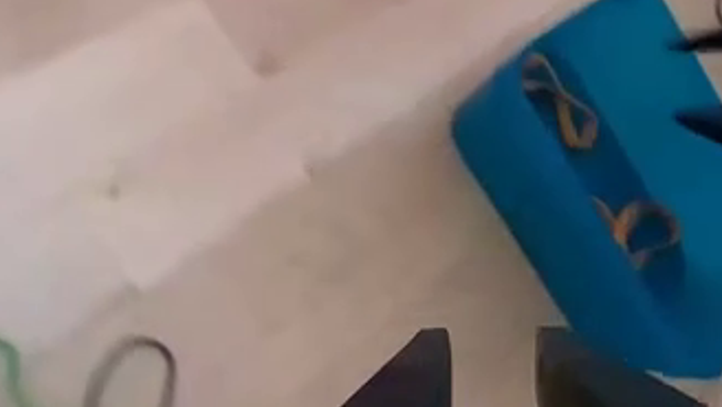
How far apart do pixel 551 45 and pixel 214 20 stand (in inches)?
7.76

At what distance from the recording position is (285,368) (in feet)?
0.993

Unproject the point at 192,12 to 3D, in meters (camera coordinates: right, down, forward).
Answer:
(-0.073, -0.083, 0.323)

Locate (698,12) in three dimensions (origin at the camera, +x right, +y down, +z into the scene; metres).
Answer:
(0.240, -0.136, 0.494)

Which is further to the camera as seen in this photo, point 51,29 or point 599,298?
point 599,298

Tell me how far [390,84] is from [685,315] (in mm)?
218

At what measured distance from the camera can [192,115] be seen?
311mm

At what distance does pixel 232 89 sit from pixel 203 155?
3.4 cm

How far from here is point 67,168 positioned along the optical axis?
0.284 meters

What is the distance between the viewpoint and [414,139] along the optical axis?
1.180 ft

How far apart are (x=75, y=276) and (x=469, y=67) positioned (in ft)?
0.732

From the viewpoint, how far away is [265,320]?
0.304m

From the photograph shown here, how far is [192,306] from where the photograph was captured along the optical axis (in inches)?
11.51

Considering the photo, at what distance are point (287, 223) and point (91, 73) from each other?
0.324 ft

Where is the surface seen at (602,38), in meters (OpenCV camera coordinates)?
(0.137, -0.093, 0.399)

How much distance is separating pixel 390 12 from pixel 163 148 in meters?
0.140

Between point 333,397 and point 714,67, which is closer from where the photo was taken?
point 333,397

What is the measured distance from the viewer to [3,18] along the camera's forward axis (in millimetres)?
288

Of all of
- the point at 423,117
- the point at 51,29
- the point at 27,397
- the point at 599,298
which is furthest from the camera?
the point at 423,117

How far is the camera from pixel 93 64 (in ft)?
0.979

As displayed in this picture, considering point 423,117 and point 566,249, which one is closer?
point 566,249

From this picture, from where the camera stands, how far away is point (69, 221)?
0.919ft

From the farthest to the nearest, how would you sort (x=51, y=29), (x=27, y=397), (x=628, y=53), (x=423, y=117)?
1. (x=628, y=53)
2. (x=423, y=117)
3. (x=51, y=29)
4. (x=27, y=397)
